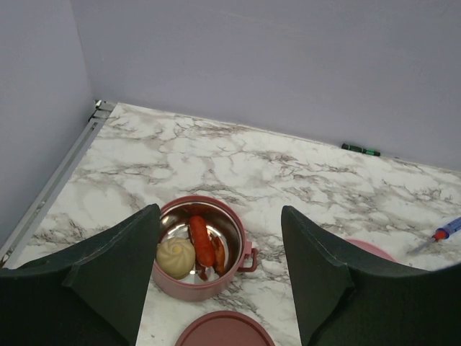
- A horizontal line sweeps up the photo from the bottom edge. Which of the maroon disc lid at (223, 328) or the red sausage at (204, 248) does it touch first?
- the maroon disc lid
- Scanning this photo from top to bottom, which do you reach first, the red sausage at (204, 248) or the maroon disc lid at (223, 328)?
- the red sausage
